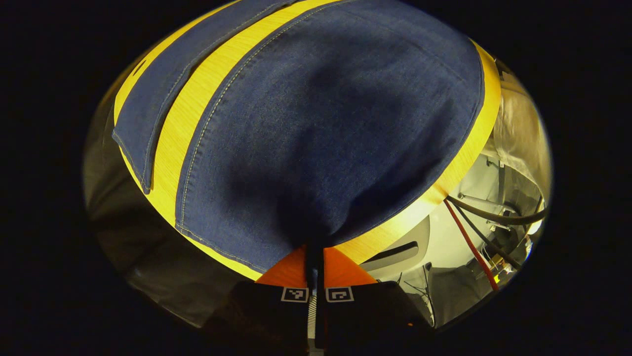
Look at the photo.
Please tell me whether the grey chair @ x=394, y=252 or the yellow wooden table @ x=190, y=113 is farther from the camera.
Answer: The grey chair
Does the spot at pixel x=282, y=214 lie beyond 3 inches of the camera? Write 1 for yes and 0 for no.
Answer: 1
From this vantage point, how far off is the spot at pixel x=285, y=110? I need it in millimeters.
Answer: 89 millimeters
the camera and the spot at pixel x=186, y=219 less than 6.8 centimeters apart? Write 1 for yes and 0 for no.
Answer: 0
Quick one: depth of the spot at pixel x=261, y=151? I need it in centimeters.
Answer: 9.8 centimeters
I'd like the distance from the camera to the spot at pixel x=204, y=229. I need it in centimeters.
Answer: 12.3 centimeters
